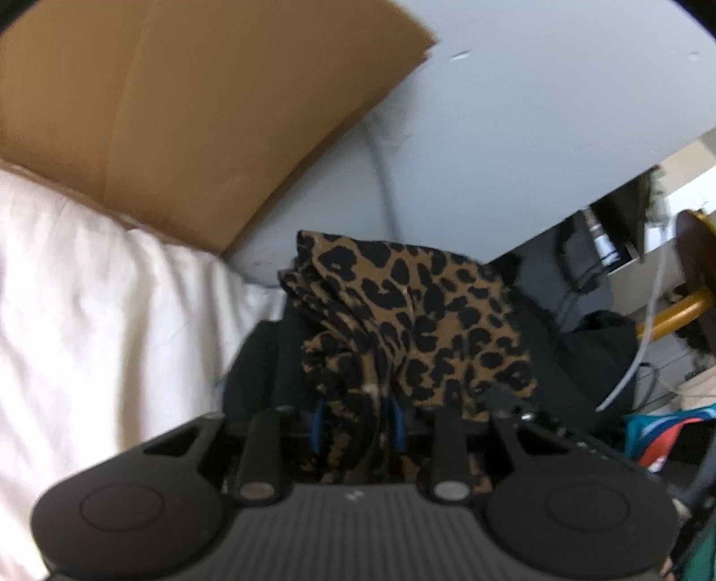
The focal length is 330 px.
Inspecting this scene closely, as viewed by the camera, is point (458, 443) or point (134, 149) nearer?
point (458, 443)

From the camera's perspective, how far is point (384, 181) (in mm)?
253

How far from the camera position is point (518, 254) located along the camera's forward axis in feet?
1.741

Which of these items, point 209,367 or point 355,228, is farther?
point 355,228

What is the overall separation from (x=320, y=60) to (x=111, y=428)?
0.631ft

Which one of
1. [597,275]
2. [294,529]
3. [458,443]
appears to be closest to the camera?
[294,529]

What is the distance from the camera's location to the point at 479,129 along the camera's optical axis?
0.712 ft

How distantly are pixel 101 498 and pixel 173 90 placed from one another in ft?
0.523

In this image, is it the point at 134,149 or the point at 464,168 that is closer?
the point at 134,149

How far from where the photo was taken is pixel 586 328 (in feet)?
1.573

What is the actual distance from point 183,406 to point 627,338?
572 millimetres

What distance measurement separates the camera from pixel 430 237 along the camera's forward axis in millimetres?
309

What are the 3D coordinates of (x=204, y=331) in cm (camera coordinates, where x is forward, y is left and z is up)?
(17.8, 8.8, -0.7)

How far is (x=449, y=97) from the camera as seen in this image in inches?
7.70

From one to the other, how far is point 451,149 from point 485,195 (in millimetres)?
61

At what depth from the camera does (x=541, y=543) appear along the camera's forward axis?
0.133ft

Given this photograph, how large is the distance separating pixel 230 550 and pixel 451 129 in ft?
0.893

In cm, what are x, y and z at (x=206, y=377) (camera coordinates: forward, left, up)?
(17.0, 8.3, -3.2)

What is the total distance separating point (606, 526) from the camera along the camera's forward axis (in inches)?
1.55

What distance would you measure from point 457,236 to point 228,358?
0.786 feet

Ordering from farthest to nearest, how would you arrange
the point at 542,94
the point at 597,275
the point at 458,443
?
1. the point at 597,275
2. the point at 542,94
3. the point at 458,443

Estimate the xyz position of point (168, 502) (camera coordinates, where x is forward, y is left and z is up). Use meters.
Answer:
(0.050, 0.037, -0.036)

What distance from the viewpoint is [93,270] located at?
14.8cm
